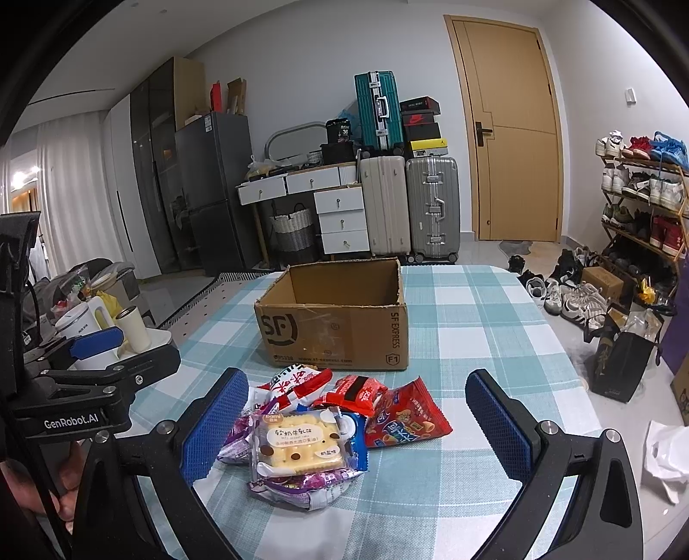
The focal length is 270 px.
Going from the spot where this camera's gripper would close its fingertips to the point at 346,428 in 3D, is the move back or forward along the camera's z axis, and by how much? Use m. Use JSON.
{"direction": "forward", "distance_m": 0.092}

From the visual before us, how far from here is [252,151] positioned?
2.055 m

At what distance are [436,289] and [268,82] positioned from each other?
97.09 inches

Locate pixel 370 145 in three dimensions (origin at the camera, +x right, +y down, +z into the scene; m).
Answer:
(0.095, -1.044, 1.593)

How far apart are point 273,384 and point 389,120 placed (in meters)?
1.791

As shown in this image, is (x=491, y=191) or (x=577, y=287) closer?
(x=577, y=287)

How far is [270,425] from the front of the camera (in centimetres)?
20.5

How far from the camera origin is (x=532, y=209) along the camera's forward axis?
1.949 meters

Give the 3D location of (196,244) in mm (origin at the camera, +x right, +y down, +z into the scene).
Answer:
(-1503, -515, 2126)

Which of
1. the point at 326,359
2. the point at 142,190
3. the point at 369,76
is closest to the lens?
the point at 326,359

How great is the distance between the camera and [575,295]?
41.52 inches

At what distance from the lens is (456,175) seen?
152.0 cm

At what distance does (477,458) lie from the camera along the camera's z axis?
0.211 metres

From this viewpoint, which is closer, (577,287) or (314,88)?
(577,287)

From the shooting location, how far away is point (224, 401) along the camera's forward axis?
0.282 feet

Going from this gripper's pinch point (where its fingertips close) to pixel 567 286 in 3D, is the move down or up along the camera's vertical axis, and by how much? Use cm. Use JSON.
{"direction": "up", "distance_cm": 11.0}

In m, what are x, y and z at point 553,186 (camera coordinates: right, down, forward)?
(1.825, -1.045, 1.790)

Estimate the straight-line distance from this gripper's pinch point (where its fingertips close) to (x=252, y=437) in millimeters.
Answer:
146

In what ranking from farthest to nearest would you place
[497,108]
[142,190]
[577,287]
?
[142,190] → [497,108] → [577,287]

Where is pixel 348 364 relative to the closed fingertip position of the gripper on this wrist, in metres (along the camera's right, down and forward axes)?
(-0.012, 0.051, 0.221)

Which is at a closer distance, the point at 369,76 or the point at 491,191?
the point at 369,76

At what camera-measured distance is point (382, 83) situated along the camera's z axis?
1338mm

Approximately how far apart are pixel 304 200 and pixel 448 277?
1.934 metres

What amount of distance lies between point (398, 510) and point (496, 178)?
242.0cm

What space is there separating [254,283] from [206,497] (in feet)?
1.938

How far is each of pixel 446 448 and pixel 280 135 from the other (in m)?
2.436

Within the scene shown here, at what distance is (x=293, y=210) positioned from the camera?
88.21 inches
